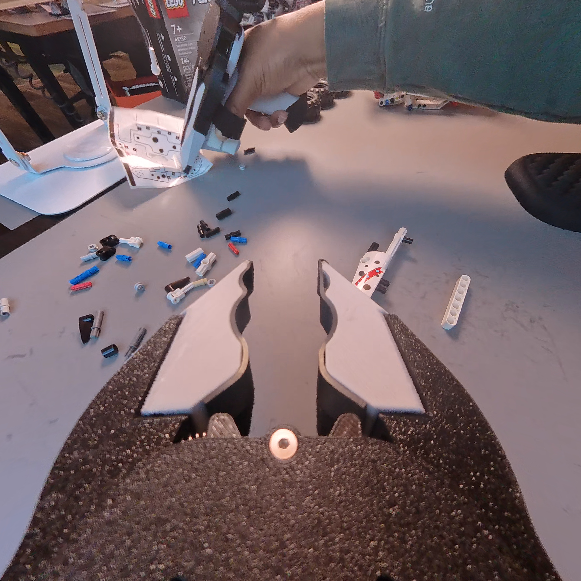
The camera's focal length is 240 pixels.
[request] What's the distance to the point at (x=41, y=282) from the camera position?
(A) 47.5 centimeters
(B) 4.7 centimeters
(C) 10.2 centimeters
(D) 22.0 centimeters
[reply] (D) 22.0 centimeters
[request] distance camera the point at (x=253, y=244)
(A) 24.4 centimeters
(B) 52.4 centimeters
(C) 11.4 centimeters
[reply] (A) 24.4 centimeters
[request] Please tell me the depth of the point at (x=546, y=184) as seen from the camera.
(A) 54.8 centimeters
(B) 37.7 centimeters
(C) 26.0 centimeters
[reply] (C) 26.0 centimeters
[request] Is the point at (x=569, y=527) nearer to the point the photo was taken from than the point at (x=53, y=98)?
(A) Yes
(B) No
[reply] (A) Yes
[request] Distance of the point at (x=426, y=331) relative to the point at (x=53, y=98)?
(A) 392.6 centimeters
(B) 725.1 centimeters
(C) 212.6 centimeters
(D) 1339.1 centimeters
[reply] (C) 212.6 centimeters
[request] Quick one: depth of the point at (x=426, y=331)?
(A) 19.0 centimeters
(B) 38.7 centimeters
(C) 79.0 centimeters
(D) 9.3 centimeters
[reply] (A) 19.0 centimeters
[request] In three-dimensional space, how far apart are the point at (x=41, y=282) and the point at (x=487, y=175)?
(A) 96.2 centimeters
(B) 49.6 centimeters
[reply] (B) 49.6 centimeters
